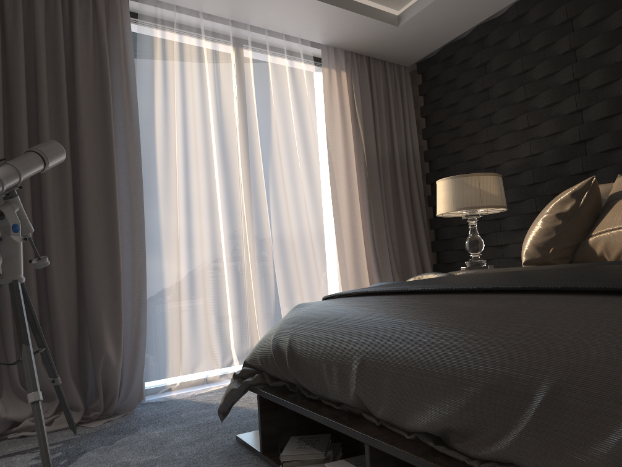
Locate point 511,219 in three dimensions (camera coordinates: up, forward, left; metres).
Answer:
(0.10, 3.79, -1.44)

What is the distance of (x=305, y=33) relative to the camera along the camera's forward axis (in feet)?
13.6

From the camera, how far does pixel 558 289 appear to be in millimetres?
1193

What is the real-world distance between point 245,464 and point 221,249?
180 cm

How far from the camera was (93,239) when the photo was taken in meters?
3.12

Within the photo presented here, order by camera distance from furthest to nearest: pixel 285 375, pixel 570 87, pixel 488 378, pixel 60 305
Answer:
1. pixel 570 87
2. pixel 60 305
3. pixel 285 375
4. pixel 488 378

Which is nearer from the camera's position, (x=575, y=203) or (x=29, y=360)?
(x=575, y=203)

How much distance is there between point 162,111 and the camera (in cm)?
359

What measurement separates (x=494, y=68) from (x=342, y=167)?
4.53 ft

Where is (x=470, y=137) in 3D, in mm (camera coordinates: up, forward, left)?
(767, 4208, -1268)

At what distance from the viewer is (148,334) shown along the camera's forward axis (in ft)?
11.2

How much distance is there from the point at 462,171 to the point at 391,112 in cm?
86

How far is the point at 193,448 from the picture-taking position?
2317 millimetres

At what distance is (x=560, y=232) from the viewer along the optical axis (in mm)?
2159

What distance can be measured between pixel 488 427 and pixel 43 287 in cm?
267

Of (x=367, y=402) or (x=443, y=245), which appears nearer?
(x=367, y=402)

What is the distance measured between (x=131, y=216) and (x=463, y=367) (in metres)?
2.60

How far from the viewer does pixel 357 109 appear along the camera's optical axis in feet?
14.6

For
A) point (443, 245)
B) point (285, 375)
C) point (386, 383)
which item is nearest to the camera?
point (386, 383)

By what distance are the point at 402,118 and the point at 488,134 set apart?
959 millimetres

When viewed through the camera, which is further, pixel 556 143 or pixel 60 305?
pixel 556 143

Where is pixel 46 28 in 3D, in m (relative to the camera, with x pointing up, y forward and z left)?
(1.16, 3.25, 1.48)

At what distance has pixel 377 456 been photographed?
1379mm
